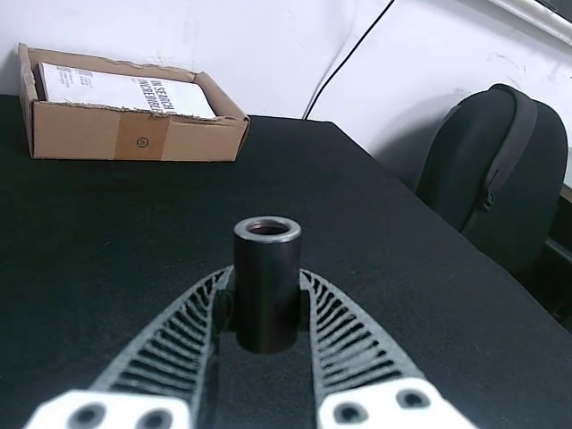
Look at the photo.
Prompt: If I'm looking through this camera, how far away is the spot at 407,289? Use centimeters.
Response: 36.8 cm

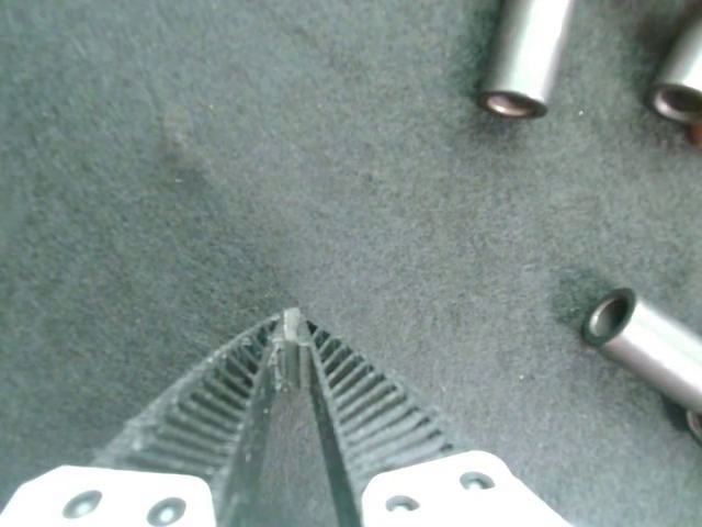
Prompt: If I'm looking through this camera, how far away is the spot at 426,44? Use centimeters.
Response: 13.0 cm

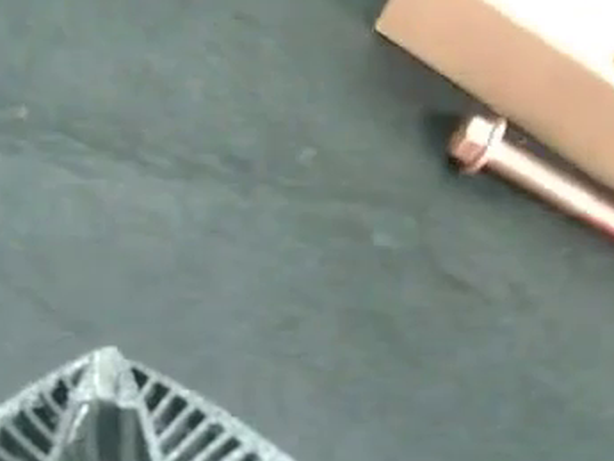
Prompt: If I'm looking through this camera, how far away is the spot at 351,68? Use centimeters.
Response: 27.1 cm

